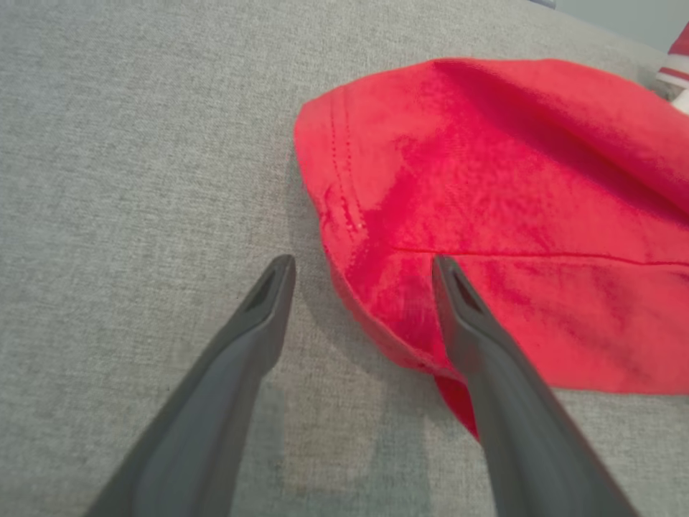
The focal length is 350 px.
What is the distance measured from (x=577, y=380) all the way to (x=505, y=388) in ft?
0.242

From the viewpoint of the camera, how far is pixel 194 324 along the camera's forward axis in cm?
11.3

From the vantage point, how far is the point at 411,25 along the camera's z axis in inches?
7.38

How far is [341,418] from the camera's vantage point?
11.2cm

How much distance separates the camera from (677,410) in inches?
5.27

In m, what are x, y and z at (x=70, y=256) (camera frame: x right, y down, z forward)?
(-0.089, -0.001, 0.113)

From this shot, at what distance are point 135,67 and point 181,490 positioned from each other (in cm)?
15.8

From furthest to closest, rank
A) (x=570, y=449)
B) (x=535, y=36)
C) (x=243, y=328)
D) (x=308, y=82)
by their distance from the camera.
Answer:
(x=535, y=36)
(x=308, y=82)
(x=243, y=328)
(x=570, y=449)

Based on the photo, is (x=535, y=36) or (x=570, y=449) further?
(x=535, y=36)

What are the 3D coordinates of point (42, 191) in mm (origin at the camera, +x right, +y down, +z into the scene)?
(-104, -23, 119)

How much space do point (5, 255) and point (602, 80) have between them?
21.2 cm

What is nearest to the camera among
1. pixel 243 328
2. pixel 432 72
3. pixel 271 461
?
pixel 243 328

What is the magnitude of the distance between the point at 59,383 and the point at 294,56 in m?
0.156

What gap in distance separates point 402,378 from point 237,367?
0.066 meters

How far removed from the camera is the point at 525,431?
0.061 metres

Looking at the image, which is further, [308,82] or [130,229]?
[308,82]

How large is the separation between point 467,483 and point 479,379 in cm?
6.2

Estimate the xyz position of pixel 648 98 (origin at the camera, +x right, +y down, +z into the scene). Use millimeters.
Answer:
(108, -57, 116)

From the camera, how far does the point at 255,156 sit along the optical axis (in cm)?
13.7

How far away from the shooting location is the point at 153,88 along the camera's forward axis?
14.0 centimetres

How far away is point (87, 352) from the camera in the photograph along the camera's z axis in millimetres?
106

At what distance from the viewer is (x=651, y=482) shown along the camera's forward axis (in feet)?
0.404

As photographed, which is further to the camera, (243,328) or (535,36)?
(535,36)
